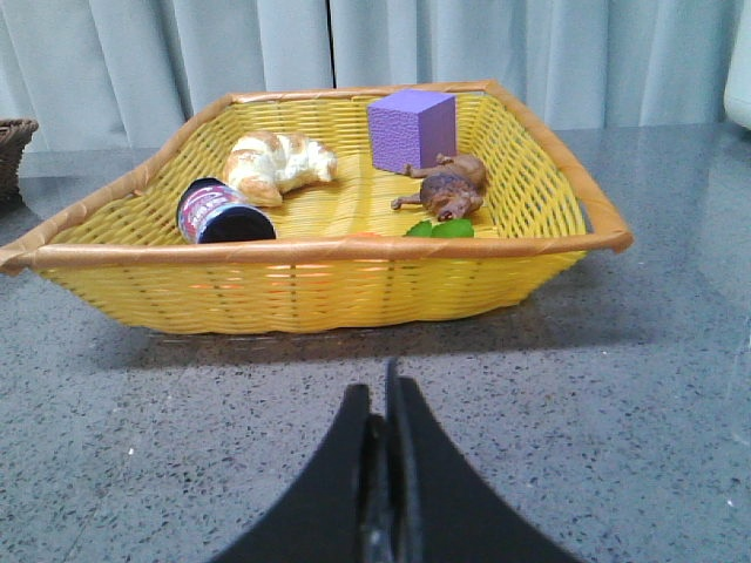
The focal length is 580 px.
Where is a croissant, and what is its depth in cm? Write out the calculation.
Pixel: (270, 163)
Opposite edges: (225, 167), (335, 171)
Apparent span = sqrt((335 - 225)^2 + (171 - 167)^2) = 110 px
Real span: about 9.3 cm
Distance = focal length * real span / apparent span = 580 * 9.3 / 110 = 49.0 cm
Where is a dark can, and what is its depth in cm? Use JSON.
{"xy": [215, 214], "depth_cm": 34.0}
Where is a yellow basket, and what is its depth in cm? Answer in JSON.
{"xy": [113, 246], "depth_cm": 25.7}
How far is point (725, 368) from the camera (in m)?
0.266
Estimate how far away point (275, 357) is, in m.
0.297
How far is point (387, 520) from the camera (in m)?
0.103
